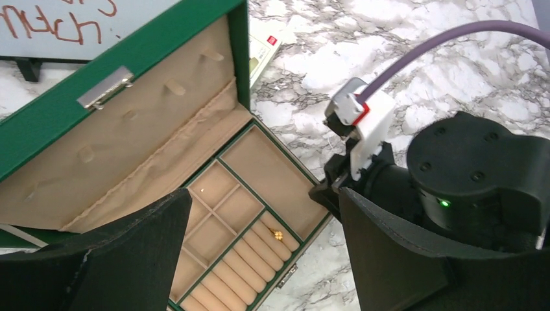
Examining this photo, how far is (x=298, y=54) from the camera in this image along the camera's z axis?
0.453 m

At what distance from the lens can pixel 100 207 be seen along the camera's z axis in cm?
28.3

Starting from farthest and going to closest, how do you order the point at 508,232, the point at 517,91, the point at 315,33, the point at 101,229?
1. the point at 517,91
2. the point at 315,33
3. the point at 508,232
4. the point at 101,229

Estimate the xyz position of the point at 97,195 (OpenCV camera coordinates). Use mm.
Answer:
(-178, 36, 275)

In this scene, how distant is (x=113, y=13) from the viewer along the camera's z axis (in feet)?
1.023

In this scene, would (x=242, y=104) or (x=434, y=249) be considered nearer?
(x=434, y=249)

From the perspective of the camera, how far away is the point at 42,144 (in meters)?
0.169

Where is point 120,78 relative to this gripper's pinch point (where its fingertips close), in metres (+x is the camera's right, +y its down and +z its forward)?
(-0.095, -0.071, 0.033)

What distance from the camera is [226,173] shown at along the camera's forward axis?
1.140ft

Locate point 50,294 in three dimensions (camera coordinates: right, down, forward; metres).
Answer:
(-0.047, 0.028, 0.057)

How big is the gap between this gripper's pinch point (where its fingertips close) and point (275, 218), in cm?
21.5

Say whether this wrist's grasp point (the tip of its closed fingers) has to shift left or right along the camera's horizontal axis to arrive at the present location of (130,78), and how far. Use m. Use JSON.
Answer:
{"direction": "left", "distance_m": 0.090}

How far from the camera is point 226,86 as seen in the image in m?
0.313

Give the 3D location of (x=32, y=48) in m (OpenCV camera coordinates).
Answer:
(-0.285, -0.128, 0.322)

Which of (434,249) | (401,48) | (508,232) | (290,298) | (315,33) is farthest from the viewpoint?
(401,48)

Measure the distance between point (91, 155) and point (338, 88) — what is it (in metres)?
0.364

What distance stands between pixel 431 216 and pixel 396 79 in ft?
1.229

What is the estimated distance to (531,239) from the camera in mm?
163

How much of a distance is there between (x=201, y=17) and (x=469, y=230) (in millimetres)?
232

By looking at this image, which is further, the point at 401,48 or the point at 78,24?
the point at 401,48

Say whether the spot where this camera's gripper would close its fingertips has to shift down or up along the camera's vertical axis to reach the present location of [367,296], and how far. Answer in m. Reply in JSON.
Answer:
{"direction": "down", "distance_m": 0.034}

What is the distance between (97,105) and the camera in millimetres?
179

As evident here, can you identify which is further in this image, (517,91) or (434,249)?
(517,91)

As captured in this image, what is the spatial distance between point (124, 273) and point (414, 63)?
56.5cm

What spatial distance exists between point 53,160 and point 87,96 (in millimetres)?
64

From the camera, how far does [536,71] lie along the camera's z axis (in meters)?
0.605

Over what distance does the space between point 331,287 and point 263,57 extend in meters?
0.347
